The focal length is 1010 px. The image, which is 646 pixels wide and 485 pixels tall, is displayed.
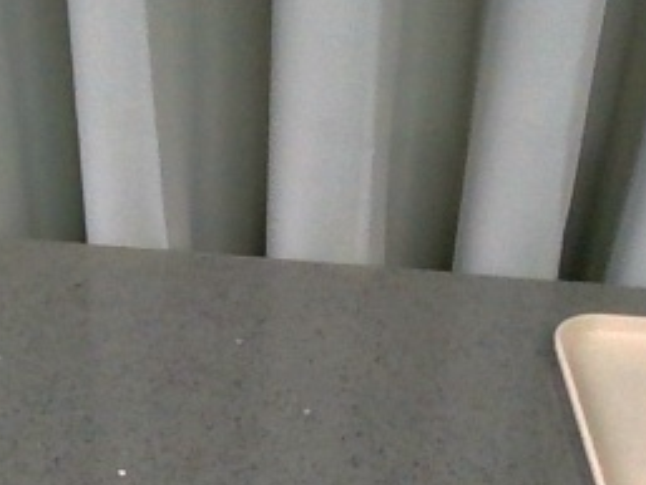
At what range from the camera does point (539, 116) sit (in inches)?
25.02

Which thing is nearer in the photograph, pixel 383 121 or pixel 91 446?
pixel 91 446

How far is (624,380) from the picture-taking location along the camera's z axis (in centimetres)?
57.6

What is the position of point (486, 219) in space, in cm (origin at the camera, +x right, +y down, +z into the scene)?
(10.6, -1.4, 67.8)

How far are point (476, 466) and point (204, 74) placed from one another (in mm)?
317

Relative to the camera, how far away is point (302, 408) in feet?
1.745

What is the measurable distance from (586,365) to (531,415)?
70mm

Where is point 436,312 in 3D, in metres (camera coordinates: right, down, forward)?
(0.070, 0.045, 0.641)

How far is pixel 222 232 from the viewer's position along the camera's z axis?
0.720 m

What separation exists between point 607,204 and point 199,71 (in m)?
0.285

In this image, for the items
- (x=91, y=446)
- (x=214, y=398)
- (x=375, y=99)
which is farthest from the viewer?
(x=375, y=99)

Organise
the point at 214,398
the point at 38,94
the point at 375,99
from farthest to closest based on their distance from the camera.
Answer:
1. the point at 38,94
2. the point at 375,99
3. the point at 214,398

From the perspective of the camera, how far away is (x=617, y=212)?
69.0 cm

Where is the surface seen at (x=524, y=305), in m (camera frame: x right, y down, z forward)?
(0.128, 0.041, 0.654)

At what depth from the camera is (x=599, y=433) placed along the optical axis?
1.729 feet

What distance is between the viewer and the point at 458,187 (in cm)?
70.4

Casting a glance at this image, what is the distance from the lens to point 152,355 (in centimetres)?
57.1

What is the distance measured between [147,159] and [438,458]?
287 millimetres

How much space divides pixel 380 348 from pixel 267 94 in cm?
19.2

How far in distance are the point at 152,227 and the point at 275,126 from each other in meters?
0.110

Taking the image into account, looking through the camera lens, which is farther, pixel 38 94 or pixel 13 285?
pixel 38 94

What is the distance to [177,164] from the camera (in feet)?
2.205

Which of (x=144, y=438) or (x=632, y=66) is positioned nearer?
(x=144, y=438)
